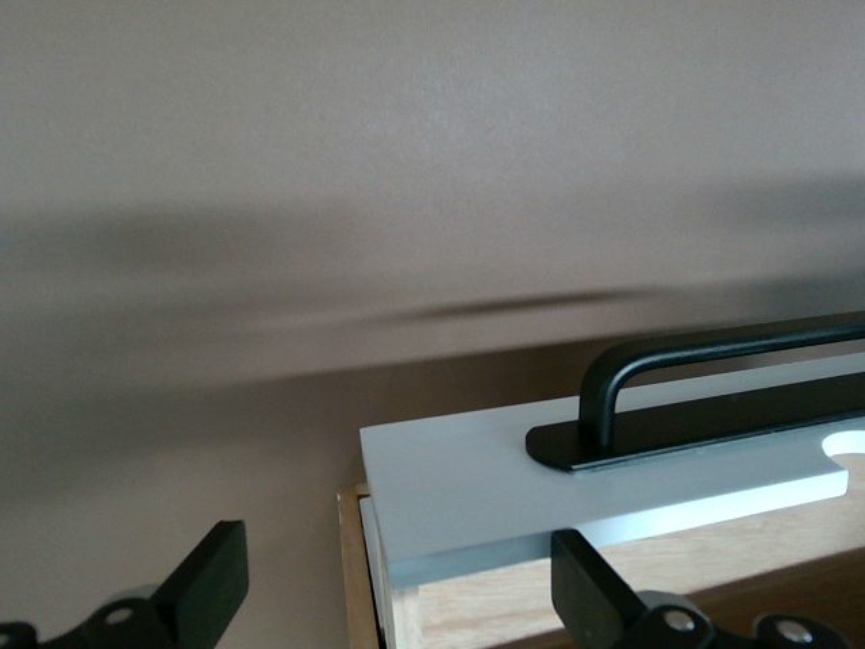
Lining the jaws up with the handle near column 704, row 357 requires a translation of 0.106 m right and 0.050 m up.
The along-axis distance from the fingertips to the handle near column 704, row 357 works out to 0.027 m.
